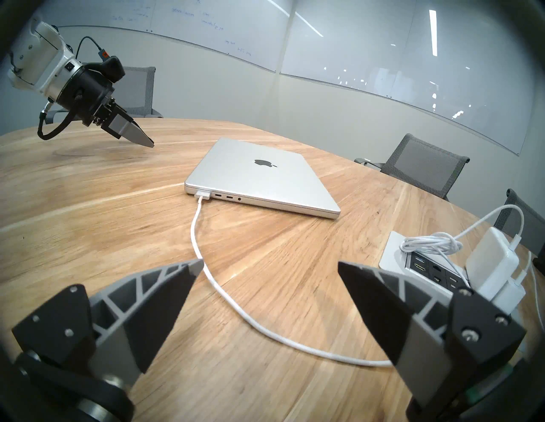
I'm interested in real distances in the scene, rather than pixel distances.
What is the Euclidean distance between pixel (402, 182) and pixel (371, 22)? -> approx. 2.49m
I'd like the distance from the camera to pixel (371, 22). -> approx. 1.94m
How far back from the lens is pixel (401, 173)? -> approx. 1.29m
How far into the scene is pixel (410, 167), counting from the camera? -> approx. 1.24m
